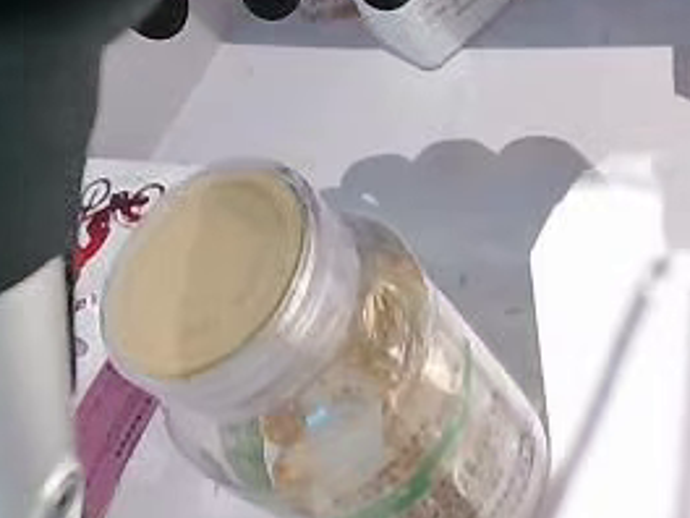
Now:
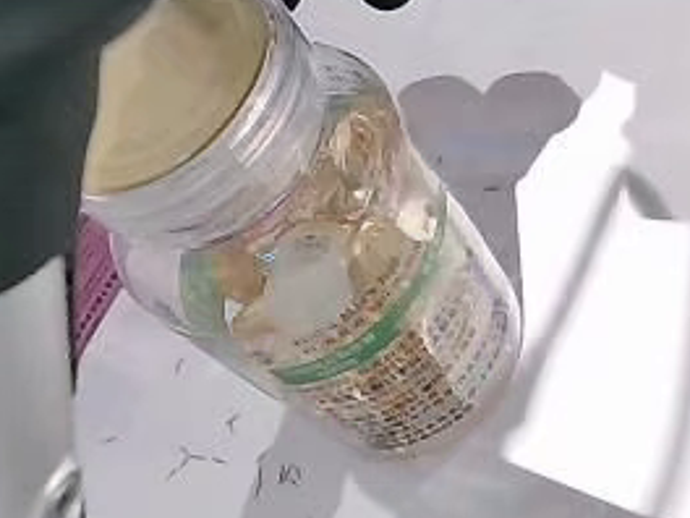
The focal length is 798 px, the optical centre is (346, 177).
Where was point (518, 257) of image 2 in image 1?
[541, 383]
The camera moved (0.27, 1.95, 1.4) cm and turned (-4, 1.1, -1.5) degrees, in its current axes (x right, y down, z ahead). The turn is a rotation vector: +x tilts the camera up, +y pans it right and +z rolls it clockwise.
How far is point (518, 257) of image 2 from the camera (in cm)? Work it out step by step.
Match in image 1: (541, 383)
Lens distortion: small
With the camera's turn undone = (541, 383) rotated by (4, -1.1, 1.5) degrees = (517, 328)
Parallax in y = 328 - 257 = 71 px
Pixels from centre = 328 - 177 = 151 px
Depth = (focal length · move down - pixels from centre · move ahead) / parallax = (798 · 1.95 - 151 · 1.4) / 71 = (1556.1 - 211.4) / 71 = 1344.7 / 71 = 18.9 cm
